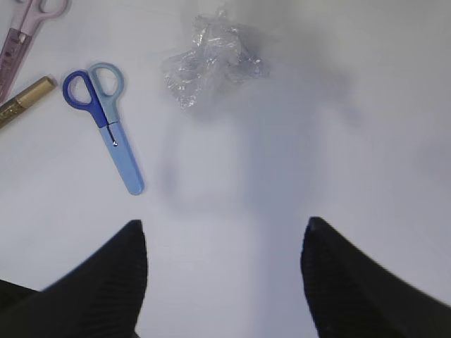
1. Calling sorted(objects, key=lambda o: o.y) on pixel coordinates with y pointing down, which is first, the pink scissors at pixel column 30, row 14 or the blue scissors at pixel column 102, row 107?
the pink scissors
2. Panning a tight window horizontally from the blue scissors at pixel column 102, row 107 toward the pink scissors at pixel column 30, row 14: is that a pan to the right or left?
left
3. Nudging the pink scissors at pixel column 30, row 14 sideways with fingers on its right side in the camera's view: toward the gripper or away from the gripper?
away from the gripper
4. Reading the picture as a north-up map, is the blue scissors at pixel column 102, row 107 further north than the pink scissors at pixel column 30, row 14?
no
